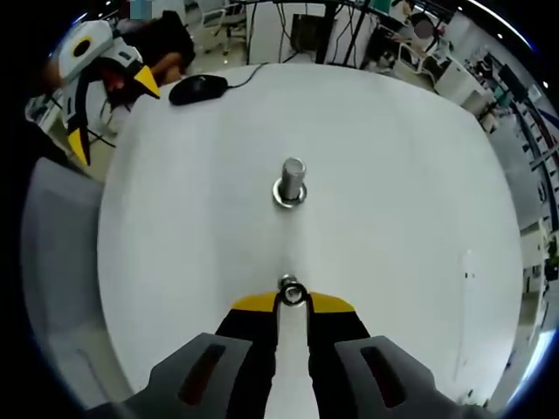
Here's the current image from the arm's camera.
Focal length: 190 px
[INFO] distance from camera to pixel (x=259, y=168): 0.215 meters
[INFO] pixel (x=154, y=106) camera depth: 0.244 meters
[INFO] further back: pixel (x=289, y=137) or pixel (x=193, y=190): pixel (x=289, y=137)
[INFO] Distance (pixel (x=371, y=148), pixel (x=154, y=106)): 0.394 meters
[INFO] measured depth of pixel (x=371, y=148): 0.239 meters
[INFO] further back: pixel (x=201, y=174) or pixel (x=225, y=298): pixel (x=201, y=174)
